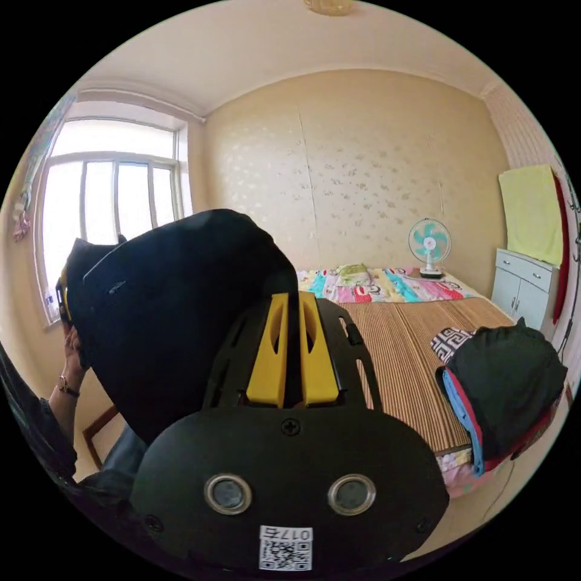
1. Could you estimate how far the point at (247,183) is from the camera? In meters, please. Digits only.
1.75
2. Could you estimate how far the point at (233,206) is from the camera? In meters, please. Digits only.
1.91
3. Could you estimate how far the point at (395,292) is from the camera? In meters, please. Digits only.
1.13
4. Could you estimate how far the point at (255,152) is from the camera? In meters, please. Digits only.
1.55
